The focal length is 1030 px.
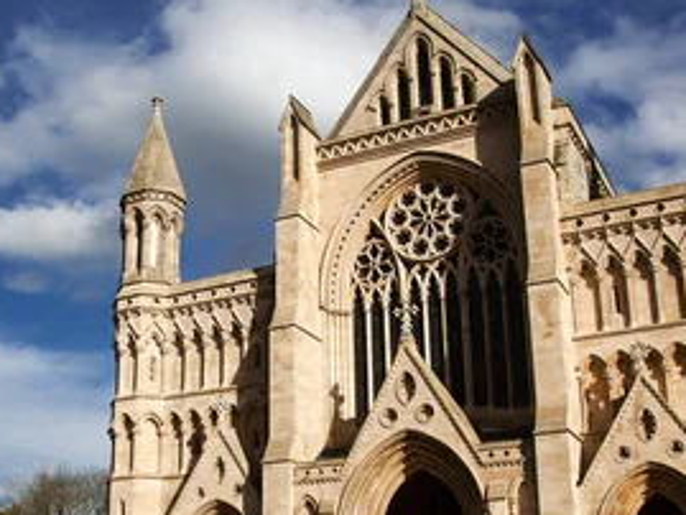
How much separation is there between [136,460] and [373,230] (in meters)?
11.0

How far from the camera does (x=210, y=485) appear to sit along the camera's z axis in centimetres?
3135

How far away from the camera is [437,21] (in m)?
35.6

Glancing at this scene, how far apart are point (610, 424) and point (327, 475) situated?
308 inches

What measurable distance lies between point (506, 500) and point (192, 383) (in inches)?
507

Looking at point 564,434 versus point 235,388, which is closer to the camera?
point 564,434

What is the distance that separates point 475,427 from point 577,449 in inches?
128

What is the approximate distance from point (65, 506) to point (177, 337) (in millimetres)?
36659

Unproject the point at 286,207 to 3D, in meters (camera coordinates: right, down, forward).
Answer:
(-1.82, -1.58, 33.18)

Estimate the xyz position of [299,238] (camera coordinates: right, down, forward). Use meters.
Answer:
(-1.39, -0.59, 32.70)

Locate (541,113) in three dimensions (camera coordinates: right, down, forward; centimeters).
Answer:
(574, -415, 3053)

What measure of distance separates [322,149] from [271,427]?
9.87 meters

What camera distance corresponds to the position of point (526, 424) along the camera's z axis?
1144 inches

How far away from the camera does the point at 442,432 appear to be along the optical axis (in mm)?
27568

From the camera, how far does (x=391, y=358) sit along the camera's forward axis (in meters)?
32.4

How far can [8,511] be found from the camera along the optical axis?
60116 millimetres

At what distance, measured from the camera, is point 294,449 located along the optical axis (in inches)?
1173

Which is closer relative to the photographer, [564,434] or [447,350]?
[564,434]

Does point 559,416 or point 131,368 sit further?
point 131,368

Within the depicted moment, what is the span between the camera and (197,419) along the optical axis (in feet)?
112

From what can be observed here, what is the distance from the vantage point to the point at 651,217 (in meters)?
29.5
